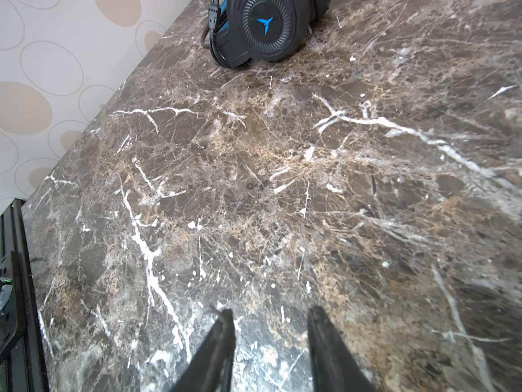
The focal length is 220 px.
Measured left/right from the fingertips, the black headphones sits 0.5 in left.
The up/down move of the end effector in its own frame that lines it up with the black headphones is 5.2 in up.
